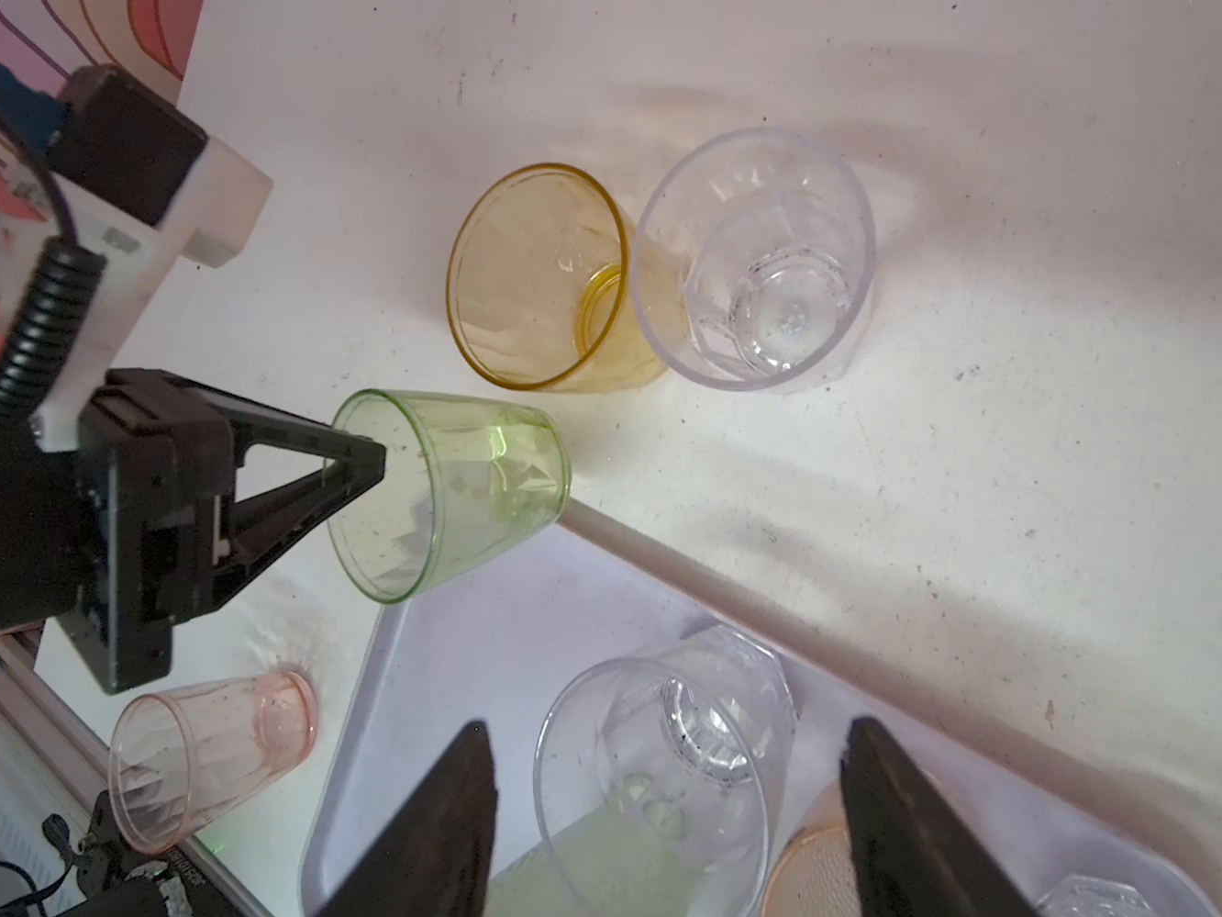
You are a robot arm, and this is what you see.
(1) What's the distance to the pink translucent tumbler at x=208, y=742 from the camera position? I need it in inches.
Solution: 13.2in
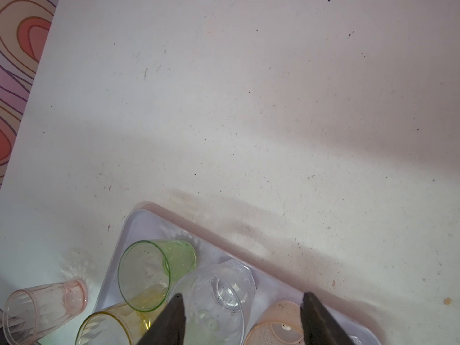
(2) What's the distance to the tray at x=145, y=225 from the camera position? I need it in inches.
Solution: 13.3in
